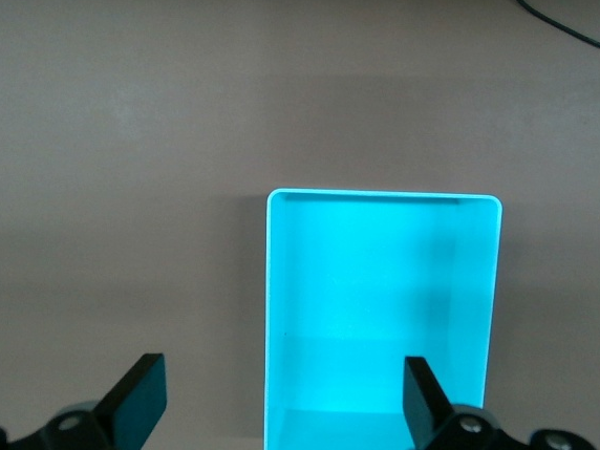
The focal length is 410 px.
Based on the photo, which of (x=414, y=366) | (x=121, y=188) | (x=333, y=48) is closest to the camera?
(x=414, y=366)

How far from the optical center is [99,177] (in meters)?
0.53

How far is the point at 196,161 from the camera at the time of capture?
51.7cm

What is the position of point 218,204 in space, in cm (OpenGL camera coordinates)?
(-10.4, 2.7, -52.3)

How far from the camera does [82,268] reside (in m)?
0.55

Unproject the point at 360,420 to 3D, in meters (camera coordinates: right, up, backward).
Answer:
(0.080, -0.259, -0.539)

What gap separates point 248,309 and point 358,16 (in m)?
0.40

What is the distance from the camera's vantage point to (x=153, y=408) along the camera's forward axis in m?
0.14

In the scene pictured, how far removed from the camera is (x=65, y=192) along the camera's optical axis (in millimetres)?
531

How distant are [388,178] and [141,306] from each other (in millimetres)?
366

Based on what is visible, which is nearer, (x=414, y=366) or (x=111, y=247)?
(x=414, y=366)

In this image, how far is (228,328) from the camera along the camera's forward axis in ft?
1.79

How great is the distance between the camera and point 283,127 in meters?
0.51

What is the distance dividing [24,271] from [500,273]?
0.63 metres

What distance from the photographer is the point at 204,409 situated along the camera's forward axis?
0.56 meters

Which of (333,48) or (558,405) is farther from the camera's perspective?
(558,405)

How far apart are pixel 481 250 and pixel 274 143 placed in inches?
10.86

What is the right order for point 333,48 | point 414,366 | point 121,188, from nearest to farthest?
point 414,366, point 333,48, point 121,188

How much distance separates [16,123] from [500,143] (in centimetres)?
61.2

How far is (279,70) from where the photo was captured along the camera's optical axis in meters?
0.50

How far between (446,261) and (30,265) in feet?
1.79

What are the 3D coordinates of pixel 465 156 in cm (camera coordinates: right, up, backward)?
(20.7, 8.6, -49.9)

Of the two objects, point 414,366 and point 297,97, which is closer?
point 414,366
